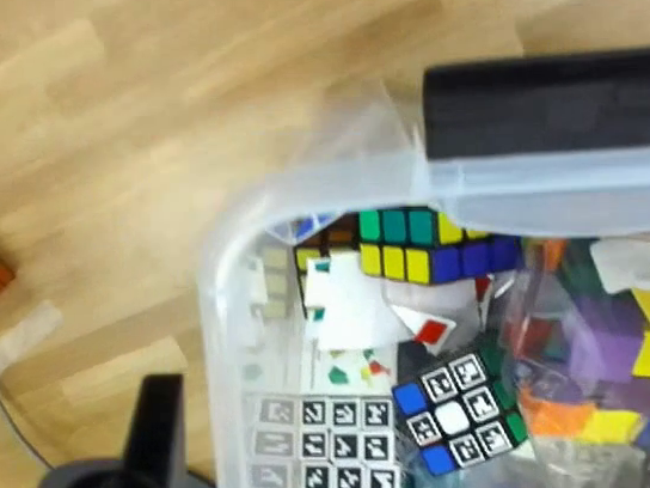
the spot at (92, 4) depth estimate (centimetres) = 58.5
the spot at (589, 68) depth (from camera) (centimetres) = 35.3
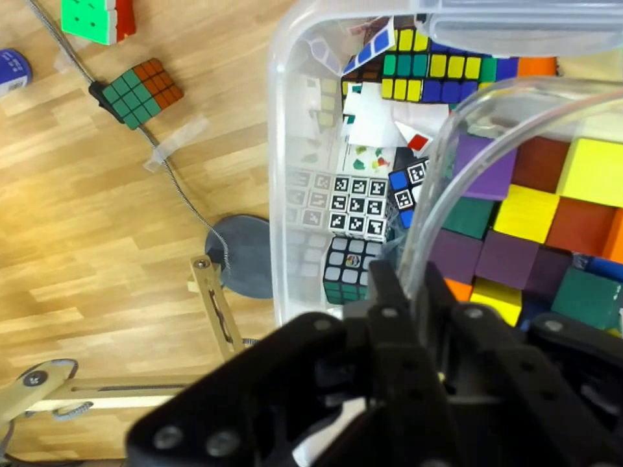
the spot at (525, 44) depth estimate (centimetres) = 25.5
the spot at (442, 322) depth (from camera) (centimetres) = 13.5
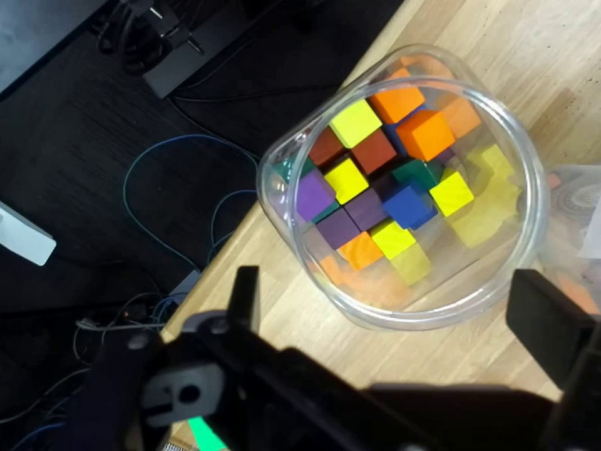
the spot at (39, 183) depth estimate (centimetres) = 120.0
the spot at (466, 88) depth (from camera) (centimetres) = 20.3
